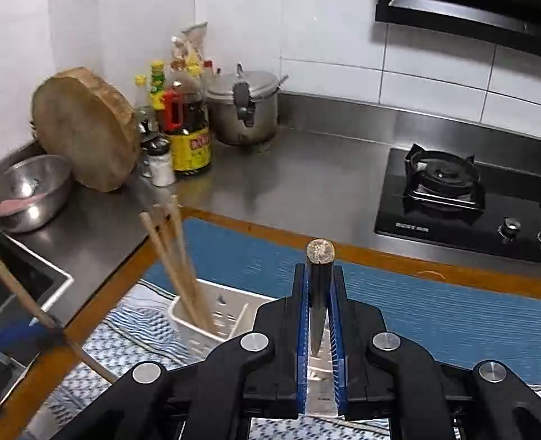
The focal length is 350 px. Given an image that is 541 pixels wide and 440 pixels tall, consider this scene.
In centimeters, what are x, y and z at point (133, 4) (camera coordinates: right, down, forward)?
(-39.8, -57.3, 76.6)

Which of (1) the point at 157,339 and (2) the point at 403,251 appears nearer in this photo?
(1) the point at 157,339

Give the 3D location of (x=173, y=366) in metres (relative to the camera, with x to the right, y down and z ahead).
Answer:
(-0.137, 0.200, 0.434)

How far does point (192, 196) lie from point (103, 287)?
0.316 metres

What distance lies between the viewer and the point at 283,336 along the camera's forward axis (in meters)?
0.085

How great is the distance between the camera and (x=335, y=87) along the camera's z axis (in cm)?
101.1

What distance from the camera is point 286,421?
1.222 ft

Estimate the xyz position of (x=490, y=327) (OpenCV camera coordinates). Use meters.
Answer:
(0.327, 0.172, 0.431)

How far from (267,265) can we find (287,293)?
0.066 m

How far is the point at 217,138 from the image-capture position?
103.9 cm

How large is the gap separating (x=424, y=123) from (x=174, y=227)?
868 millimetres

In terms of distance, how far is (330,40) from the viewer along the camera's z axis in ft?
3.042

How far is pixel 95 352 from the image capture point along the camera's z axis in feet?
1.453

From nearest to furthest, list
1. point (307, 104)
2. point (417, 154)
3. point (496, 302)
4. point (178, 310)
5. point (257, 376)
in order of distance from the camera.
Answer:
1. point (257, 376)
2. point (178, 310)
3. point (496, 302)
4. point (417, 154)
5. point (307, 104)

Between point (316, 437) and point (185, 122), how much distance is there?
0.721 meters

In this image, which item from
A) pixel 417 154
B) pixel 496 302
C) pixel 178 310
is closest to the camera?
pixel 178 310

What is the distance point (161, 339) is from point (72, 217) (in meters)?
0.450

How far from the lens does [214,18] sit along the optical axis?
3.333ft

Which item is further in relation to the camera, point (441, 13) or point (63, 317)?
point (441, 13)

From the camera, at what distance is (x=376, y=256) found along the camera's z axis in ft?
2.000

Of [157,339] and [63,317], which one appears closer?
[157,339]

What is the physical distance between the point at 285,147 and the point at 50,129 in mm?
679

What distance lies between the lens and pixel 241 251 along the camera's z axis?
60.6cm
